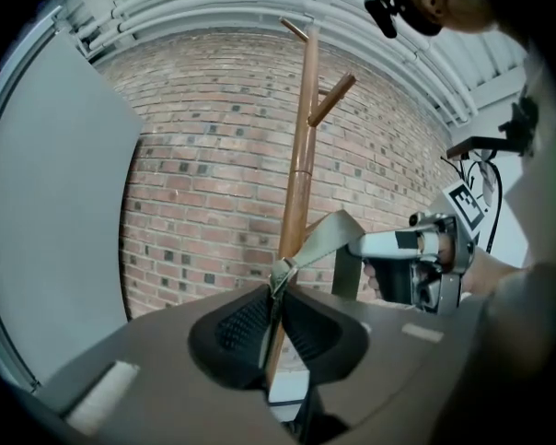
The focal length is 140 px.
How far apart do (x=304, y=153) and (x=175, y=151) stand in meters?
0.553

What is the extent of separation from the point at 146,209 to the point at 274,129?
24.16 inches

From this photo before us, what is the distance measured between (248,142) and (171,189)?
348 mm

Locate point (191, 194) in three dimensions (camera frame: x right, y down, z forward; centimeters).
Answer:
(-32.0, -10.2, 46.0)

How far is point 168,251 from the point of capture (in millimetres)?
451

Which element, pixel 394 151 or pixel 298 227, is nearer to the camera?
pixel 298 227

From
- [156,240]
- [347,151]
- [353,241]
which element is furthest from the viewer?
[347,151]

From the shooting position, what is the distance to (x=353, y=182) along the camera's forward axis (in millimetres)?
557

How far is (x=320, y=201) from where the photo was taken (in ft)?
1.753

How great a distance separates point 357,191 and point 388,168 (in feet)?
0.913

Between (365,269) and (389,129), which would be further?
(389,129)

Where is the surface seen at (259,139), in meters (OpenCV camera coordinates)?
(-0.074, -0.325, 0.490)

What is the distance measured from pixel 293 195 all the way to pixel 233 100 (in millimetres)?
609

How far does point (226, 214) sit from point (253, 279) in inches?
10.50

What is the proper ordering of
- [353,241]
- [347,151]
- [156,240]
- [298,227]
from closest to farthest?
[353,241]
[298,227]
[156,240]
[347,151]

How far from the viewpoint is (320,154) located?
529 mm

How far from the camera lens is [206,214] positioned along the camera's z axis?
47.2 centimetres

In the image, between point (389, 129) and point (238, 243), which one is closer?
point (238, 243)

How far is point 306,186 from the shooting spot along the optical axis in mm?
178

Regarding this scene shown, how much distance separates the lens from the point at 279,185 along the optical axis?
1.668ft

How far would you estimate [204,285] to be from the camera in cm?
47.8

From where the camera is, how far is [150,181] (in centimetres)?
42.8

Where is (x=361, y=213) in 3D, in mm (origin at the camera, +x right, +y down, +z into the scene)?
(373, -40, 567)
